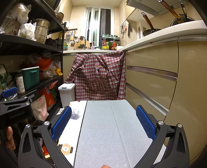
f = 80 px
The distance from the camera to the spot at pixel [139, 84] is 567mm.
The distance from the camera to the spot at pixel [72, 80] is 1111mm.
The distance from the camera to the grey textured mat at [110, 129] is 372mm.
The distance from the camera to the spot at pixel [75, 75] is 1102mm.
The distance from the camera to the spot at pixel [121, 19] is 1310mm.
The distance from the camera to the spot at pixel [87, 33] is 1571mm.
